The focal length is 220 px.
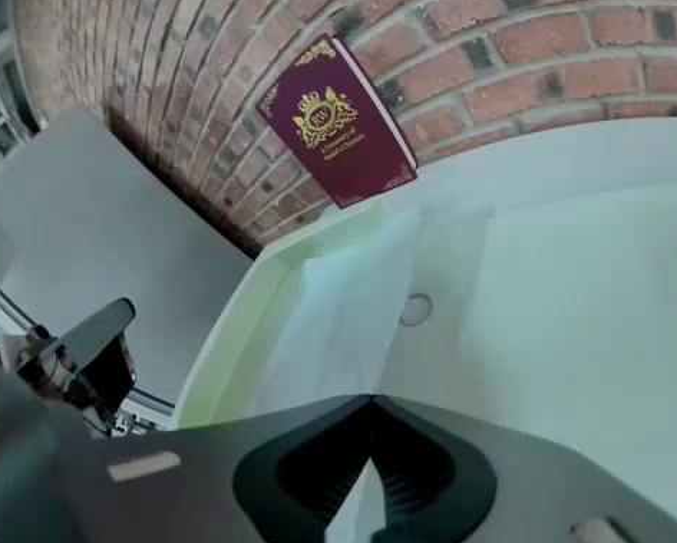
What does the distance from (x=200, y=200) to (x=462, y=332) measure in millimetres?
806

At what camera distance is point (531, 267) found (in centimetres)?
10.9

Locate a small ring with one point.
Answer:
(415, 308)

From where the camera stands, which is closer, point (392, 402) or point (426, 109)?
point (392, 402)

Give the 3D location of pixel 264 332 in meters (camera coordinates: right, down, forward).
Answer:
(-0.107, 0.085, 0.300)

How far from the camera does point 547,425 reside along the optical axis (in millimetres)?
58

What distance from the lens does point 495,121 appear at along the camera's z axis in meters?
0.205

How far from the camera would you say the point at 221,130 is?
0.399m

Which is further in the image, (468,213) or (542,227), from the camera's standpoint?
(468,213)

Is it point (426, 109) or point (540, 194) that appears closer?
point (540, 194)

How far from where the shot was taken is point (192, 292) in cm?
55.7

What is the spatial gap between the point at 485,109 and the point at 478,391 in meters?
0.313

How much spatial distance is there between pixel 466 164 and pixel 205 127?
515 mm

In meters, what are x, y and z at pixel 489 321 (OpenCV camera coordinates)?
(0.092, 0.030, 0.110)

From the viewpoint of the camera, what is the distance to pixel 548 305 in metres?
0.089

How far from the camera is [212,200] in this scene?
63.1 centimetres

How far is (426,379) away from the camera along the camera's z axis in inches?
4.52

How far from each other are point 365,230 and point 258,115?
0.323 m
